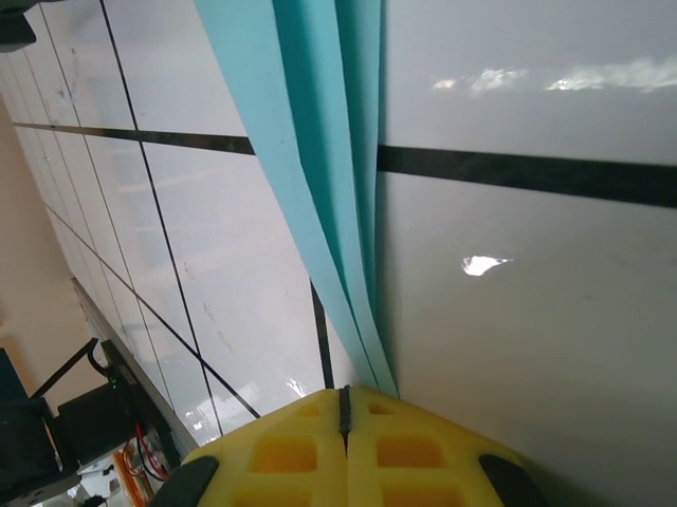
Input: camera to the spot at (428, 428) distance pls
Round it.
Output: About 7 centimetres.
Input: How far is it from the spot at (94, 181) over to the plane @ (317, 127)? Round it.
Output: About 23 centimetres.
Input: Tell which is farther away: the spot at (115, 461) or the spot at (428, 305).
Output: The spot at (115, 461).
Input: the plane @ (317, 127) or the spot at (88, 321) nearer to camera
Output: The plane @ (317, 127).
Input: Can you tell how far the spot at (104, 286) is from the camera? Round it.
Output: About 37 centimetres.
